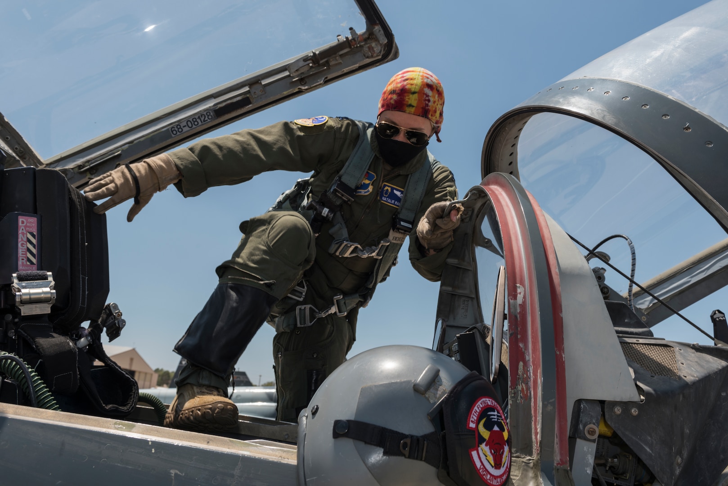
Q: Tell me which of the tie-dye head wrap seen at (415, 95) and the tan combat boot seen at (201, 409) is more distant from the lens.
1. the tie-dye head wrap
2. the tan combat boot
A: 1
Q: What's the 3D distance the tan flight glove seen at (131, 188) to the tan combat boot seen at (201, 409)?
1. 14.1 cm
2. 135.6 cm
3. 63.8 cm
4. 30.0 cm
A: 3
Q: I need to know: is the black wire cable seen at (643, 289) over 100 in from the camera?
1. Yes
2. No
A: 2
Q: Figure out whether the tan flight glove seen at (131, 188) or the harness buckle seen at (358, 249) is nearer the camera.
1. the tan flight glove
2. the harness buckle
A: 1
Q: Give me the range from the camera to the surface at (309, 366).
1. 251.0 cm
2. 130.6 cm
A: 1
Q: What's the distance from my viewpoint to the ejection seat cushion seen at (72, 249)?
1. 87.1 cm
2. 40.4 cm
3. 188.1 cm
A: 3
